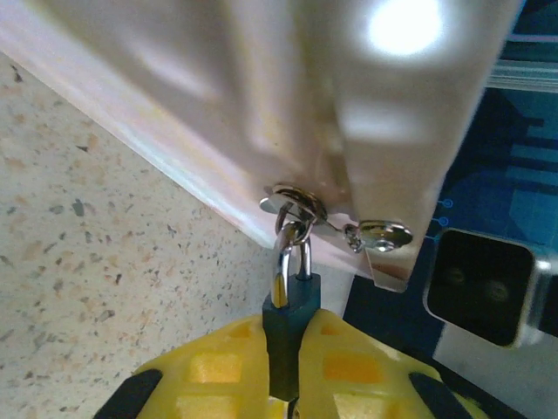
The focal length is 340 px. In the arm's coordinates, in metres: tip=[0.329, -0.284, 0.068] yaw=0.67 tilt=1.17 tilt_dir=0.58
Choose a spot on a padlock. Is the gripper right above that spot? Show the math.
Padlock: pixel (286, 327)
Where the gripper would land: (128, 276)
Error right in the image ≈ -0.008 m (measured in the arm's xy plane; from this camera angle, the point appears right of the landing spot)
Error up in the image ≈ 0.014 m (measured in the arm's xy plane; from this camera angle, the point appears below the landing spot)
Image right, in the arm's axes = (cos(yaw), sin(yaw)) = (cos(0.67), sin(0.67)) = (0.784, 0.621)
Image up, in the arm's axes = (-sin(yaw), cos(yaw)) = (-0.621, 0.784)
Move = error right × image right + error up × image up = -0.008 × (0.784, 0.621) + 0.014 × (-0.621, 0.784) = (-0.015, 0.006) m
Target = tip + move = (0.329, -0.284) + (-0.015, 0.006) = (0.314, -0.278) m
Distance to move = √((-0.015)² + 0.006²) = 0.016 m
Lined up (within 0.02 m)? 0.016 < 0.02, so yes
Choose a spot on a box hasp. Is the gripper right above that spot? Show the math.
Box hasp: pixel (295, 202)
Where the gripper would land: (128, 276)
Error right in the image ≈ 0.017 m
Error up in the image ≈ 0.033 m
Image right, in the arm's axes = (cos(yaw), sin(yaw)) = (cos(0.67), sin(0.67)) = (0.784, 0.621)
Image up, in the arm's axes = (-sin(yaw), cos(yaw)) = (-0.621, 0.784)
Move = error right × image right + error up × image up = 0.017 × (0.784, 0.621) + 0.033 × (-0.621, 0.784) = (-0.007, 0.036) m
Target = tip + move = (0.329, -0.284) + (-0.007, 0.036) = (0.322, -0.248) m
Distance to move = √((-0.007)² + 0.036²) = 0.037 m
Lined up (within 0.02 m)? 0.037 ≥ 0.02, so no
